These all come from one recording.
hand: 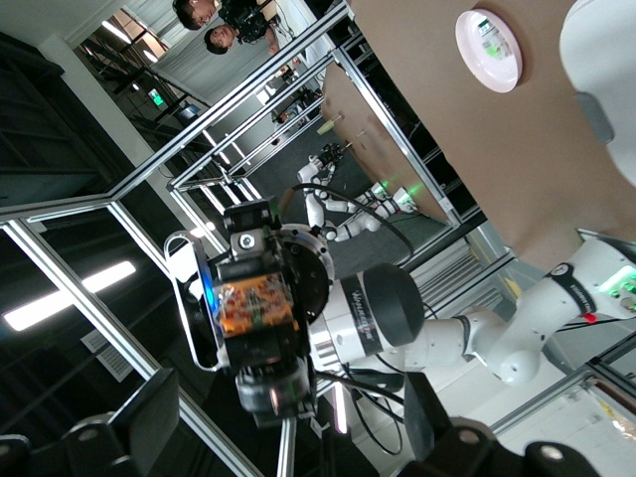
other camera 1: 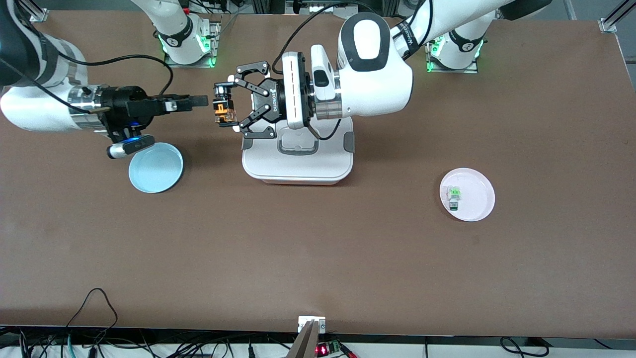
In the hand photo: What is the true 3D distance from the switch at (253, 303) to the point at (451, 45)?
92.9 centimetres

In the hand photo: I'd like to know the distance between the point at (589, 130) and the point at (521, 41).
20.7 centimetres

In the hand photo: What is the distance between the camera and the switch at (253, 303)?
24.3 centimetres

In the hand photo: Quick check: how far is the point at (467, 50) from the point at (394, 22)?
35.4 centimetres

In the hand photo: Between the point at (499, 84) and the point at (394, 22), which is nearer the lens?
The point at (499, 84)

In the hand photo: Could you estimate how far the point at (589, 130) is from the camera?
69.8 centimetres

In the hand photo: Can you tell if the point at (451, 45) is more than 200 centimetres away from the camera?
No

